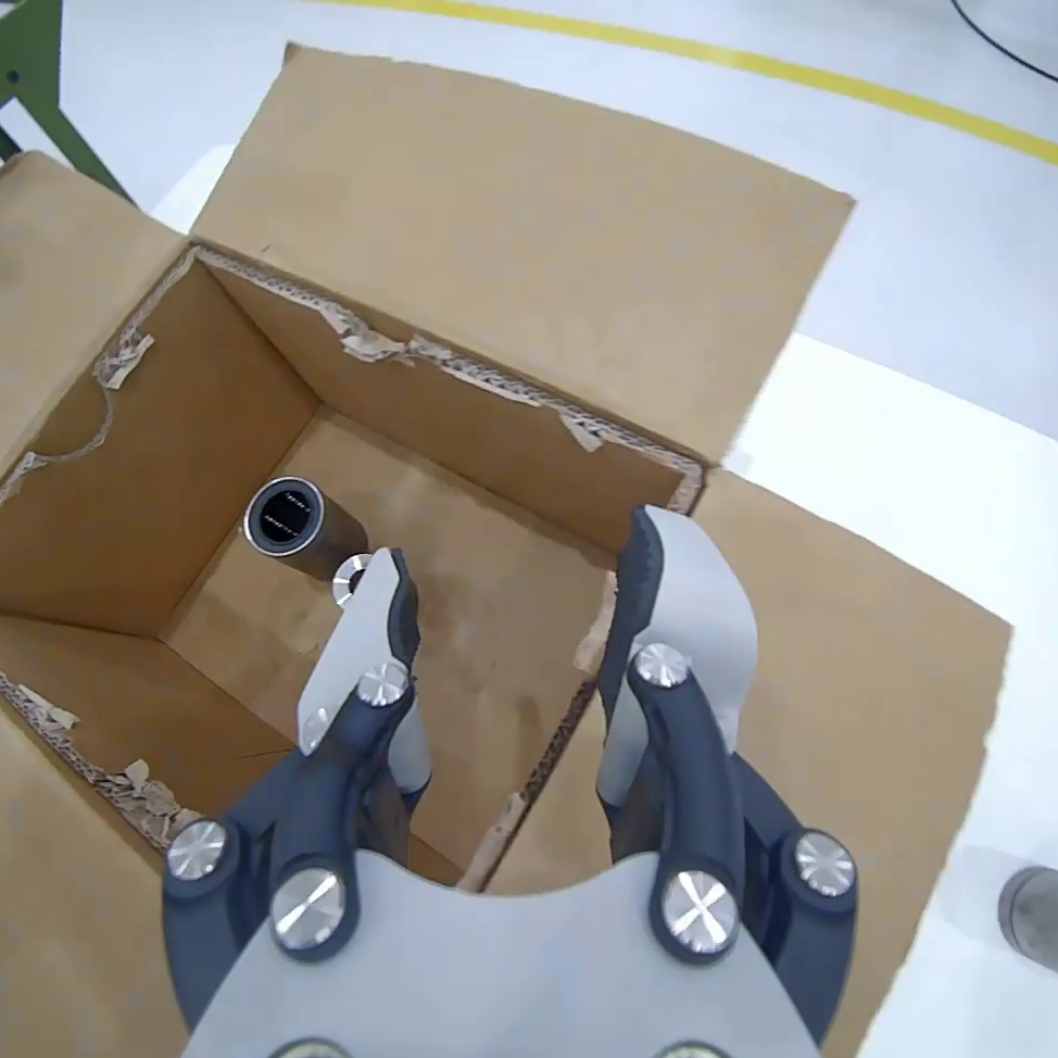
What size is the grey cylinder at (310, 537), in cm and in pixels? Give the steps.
True size ≈ 6.6 cm
Opposite edges: (256, 493), (341, 563)
Size in the image = √((341 − 256)² + (563 − 493)²) = 110 px
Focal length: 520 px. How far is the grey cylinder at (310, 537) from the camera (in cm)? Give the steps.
Depth = focal length × true size ÷ size in the image = 520 × 6.6 ÷ 110 = 31.2 cm
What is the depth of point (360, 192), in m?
0.244
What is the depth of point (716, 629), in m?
0.090
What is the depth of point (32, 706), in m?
0.211
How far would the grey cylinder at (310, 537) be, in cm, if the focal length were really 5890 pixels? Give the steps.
Depth = focal length × true size ÷ size in the image = 5890 × 6.6 ÷ 110 = 353.4 cm
